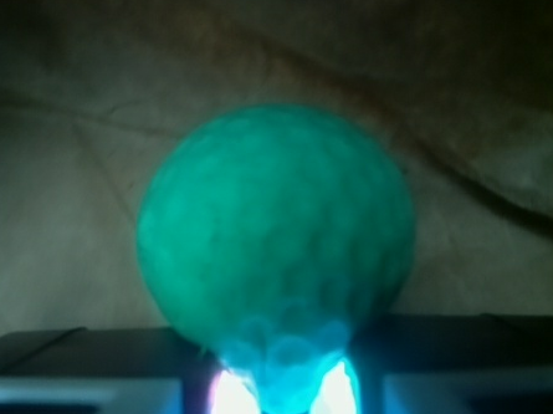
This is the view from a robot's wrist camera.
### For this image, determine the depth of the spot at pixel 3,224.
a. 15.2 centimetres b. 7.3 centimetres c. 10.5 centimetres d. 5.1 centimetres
b

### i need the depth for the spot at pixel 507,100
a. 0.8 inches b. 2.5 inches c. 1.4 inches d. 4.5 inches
b

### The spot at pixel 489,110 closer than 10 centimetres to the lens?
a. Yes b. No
a

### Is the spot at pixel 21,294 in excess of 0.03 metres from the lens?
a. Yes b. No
a

